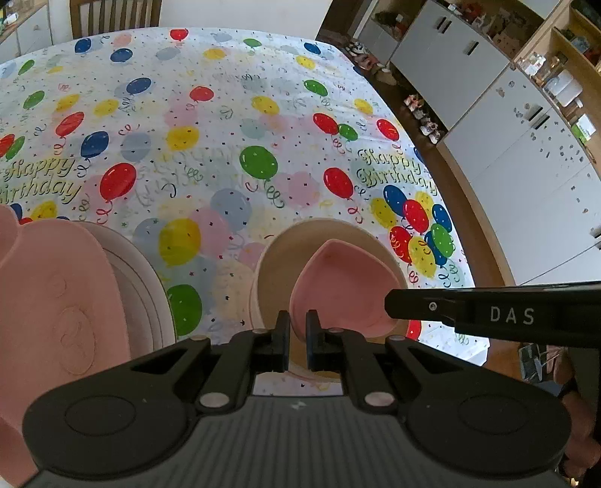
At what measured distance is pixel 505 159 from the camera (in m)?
1.405

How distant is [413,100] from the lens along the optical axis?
203.1cm

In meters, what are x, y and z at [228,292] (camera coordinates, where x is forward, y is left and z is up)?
(0.250, 0.062, -0.039)

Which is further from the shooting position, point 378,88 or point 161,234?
point 378,88

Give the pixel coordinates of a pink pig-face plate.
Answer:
(56, 300)

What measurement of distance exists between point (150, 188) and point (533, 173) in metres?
1.937

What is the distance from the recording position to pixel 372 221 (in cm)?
34.1

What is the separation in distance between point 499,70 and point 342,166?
6.283ft

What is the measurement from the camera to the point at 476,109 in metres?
1.515

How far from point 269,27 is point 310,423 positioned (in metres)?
1.447

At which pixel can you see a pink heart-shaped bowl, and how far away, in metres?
[344,289], 0.185 metres

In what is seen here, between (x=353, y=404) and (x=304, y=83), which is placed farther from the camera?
(x=304, y=83)

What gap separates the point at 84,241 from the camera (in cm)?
18.1

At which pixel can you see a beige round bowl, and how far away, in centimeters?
(278,270), 17.9 centimeters

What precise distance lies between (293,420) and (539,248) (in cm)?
196.1

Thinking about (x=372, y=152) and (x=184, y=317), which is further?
(x=372, y=152)

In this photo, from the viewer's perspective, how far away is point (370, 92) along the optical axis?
497 mm

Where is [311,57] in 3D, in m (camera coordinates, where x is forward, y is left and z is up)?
(0.498, -0.032, 0.411)

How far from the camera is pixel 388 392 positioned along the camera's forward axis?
61 millimetres

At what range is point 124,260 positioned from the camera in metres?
0.199
